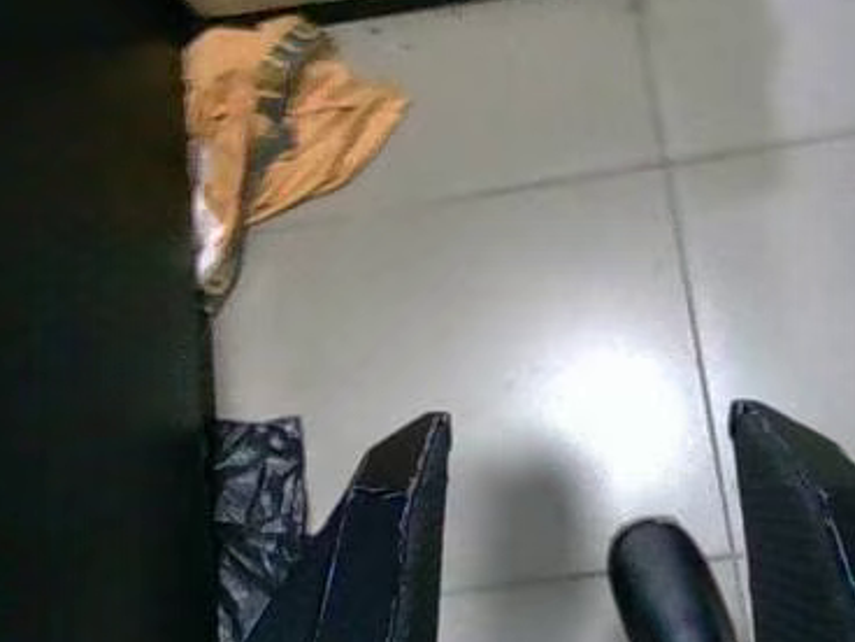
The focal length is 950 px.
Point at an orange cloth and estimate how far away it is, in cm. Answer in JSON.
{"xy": [256, 170], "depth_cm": 70.5}
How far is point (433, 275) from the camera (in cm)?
70.3
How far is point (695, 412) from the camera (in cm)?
66.8
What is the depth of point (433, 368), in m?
0.69
